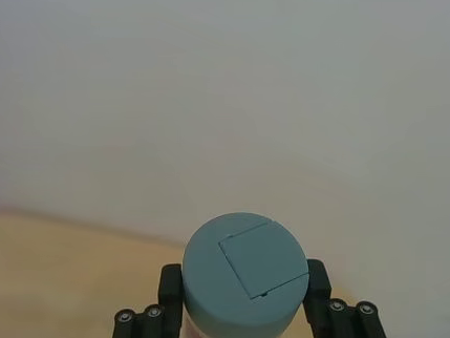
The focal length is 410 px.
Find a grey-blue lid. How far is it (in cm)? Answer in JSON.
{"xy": [243, 262], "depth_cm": 15.5}
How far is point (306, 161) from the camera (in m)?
0.301
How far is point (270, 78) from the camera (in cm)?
26.6
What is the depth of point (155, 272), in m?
0.344
